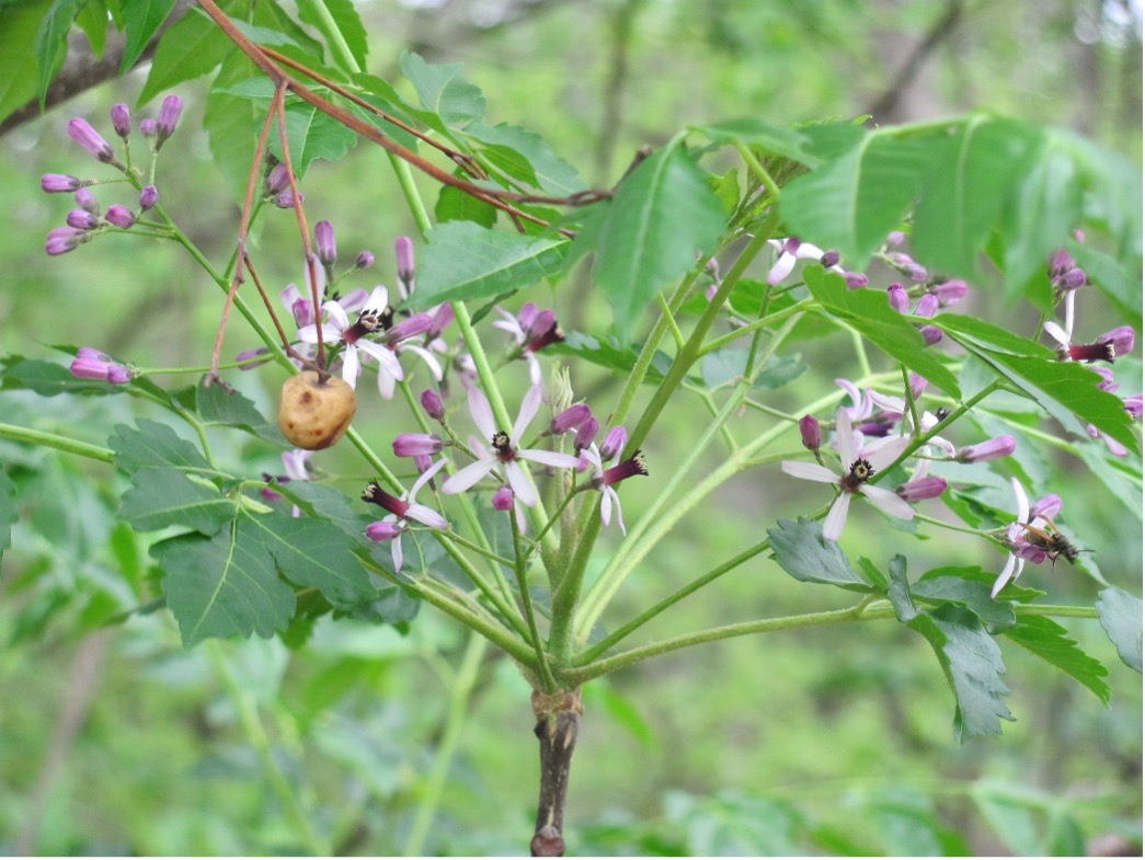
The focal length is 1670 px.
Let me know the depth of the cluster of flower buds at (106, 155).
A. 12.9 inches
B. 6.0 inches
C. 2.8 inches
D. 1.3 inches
A
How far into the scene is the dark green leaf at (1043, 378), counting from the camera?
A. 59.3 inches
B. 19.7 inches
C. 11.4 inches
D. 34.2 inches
C
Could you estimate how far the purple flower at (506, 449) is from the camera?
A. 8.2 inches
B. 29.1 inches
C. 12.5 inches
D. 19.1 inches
C
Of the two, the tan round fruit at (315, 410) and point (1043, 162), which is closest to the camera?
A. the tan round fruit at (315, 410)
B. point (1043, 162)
B
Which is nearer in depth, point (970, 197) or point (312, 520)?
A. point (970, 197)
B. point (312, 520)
A
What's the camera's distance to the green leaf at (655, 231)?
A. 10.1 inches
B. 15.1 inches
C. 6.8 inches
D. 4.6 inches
A
